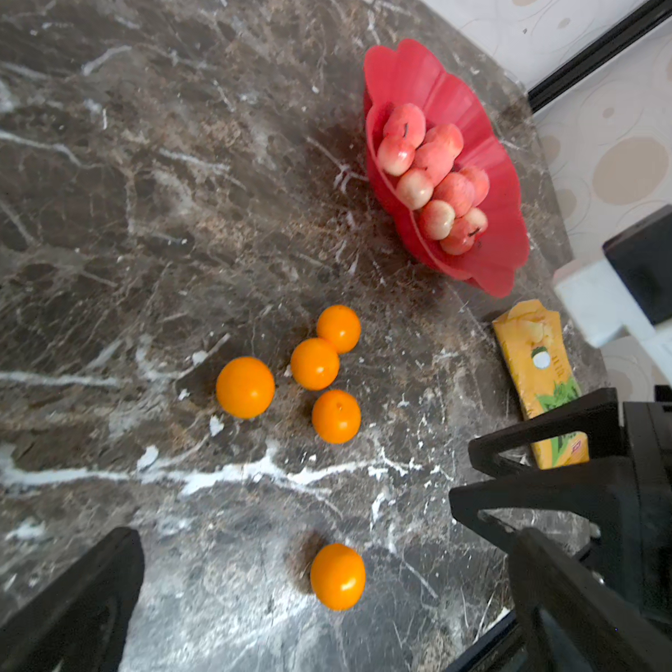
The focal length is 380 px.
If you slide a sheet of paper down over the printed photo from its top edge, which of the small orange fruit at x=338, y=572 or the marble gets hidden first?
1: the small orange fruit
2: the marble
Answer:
2
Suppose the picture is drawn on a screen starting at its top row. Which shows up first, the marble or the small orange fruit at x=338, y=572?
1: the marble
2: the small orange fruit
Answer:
1
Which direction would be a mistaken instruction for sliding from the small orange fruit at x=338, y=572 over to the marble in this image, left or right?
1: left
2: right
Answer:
2
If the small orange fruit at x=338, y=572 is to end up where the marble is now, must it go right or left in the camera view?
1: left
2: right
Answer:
1
